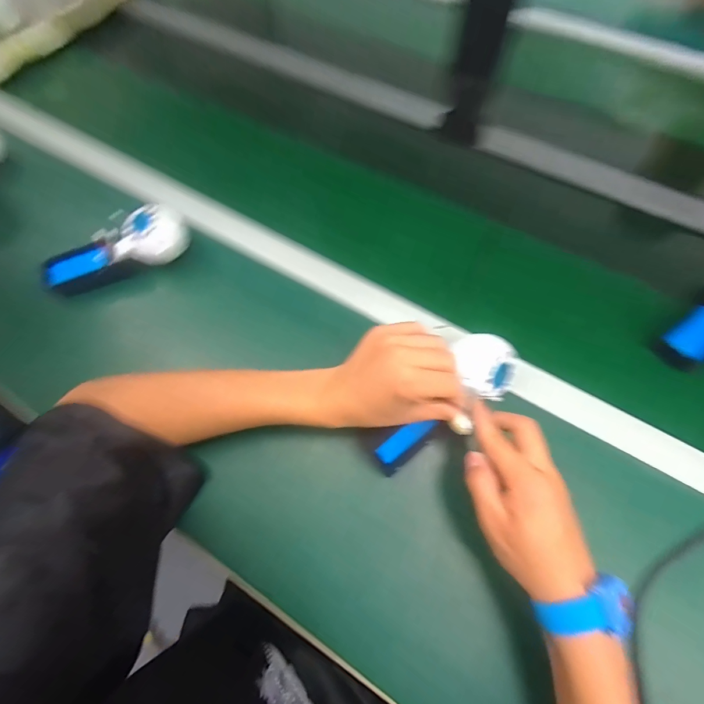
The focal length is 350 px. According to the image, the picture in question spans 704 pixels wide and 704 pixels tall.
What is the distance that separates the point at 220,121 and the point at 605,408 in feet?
5.60

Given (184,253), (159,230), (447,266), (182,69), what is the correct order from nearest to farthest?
1. (159,230)
2. (184,253)
3. (447,266)
4. (182,69)

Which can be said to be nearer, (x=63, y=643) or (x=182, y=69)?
(x=63, y=643)

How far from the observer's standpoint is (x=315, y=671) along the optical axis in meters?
0.38

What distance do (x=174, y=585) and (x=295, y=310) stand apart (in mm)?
457

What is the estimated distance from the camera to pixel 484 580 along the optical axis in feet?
1.11

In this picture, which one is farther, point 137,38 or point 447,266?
point 137,38

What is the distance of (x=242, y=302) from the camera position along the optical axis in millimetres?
570

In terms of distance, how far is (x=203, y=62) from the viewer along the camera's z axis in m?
1.25

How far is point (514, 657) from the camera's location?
304 millimetres

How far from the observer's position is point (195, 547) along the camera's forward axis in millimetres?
355

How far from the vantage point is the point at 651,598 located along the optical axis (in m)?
0.36

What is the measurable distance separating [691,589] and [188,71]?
1.77m

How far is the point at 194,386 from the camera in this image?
31.4 cm

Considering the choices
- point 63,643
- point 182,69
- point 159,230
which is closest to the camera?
point 63,643

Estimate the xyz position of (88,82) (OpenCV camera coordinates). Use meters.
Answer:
(-0.623, -0.635, 0.822)

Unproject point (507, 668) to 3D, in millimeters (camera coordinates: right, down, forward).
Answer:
(135, 277, 304)

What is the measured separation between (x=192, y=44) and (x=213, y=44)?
12.2cm

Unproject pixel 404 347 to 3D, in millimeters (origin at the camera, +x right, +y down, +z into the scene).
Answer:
(42, -3, 276)

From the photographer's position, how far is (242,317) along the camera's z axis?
586 millimetres

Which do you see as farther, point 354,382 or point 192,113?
point 192,113

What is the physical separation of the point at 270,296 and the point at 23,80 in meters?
0.63

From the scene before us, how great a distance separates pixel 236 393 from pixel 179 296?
233 millimetres
